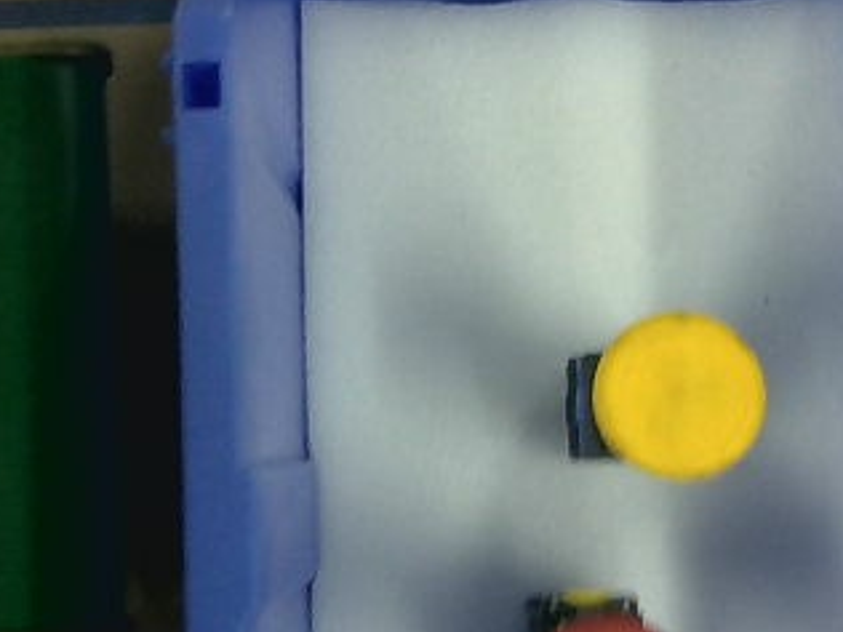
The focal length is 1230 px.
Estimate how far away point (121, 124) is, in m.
0.389
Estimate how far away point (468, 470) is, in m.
0.347
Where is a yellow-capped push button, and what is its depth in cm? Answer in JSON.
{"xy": [678, 382], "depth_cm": 27.2}
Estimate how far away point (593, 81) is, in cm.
36.0
